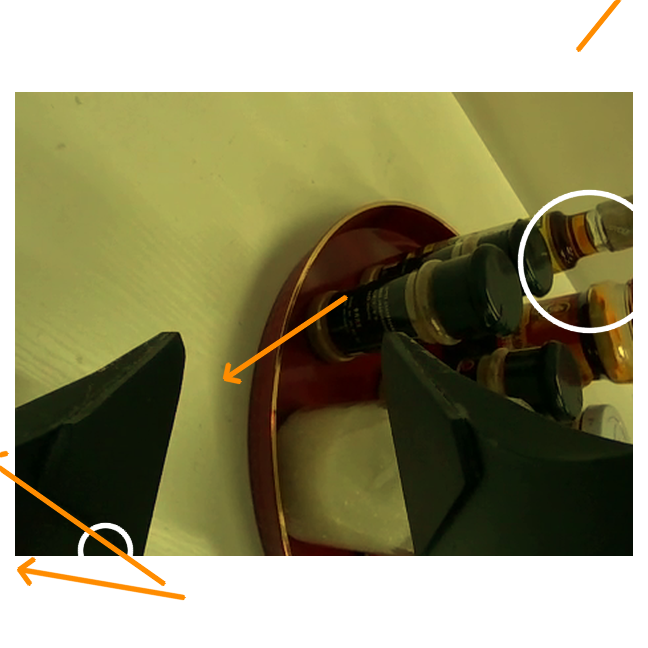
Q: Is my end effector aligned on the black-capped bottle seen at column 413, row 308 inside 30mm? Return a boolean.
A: False
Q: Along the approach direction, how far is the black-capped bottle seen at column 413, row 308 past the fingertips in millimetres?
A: 60mm
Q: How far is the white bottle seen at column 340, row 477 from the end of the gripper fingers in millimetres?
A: 96mm
